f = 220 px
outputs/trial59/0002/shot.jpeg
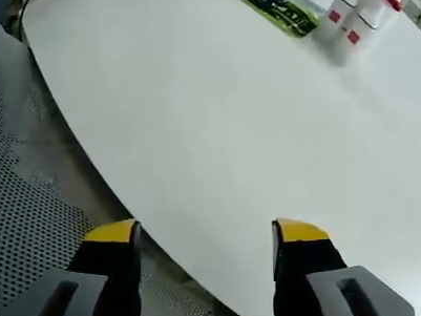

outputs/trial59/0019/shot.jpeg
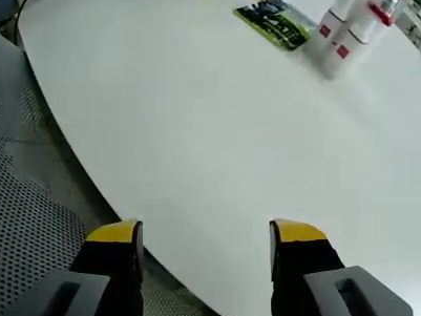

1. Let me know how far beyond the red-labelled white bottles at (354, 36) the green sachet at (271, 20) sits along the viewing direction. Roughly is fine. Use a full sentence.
Seen from the camera, the green sachet at (271, 20) lies further off than the red-labelled white bottles at (354, 36) by about 93 millimeters.
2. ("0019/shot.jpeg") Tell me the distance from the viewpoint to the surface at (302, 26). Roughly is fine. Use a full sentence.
The surface at (302, 26) has a depth from the camera of 319 millimeters.
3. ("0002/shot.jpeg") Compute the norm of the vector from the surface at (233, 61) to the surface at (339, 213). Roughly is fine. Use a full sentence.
The direct distance between the surface at (233, 61) and the surface at (339, 213) works out to 197 millimeters.
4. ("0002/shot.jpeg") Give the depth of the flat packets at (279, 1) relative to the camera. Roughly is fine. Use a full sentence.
Measured from the camera, the flat packets at (279, 1) are 286 millimeters away.
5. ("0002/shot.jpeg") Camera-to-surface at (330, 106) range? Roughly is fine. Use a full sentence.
As far as I can tell, the surface at (330, 106) is 232 millimeters from the camera.
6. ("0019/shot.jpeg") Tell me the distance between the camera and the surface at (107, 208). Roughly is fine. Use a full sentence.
From where the picture was taken, the surface at (107, 208) is about 167 millimeters away.
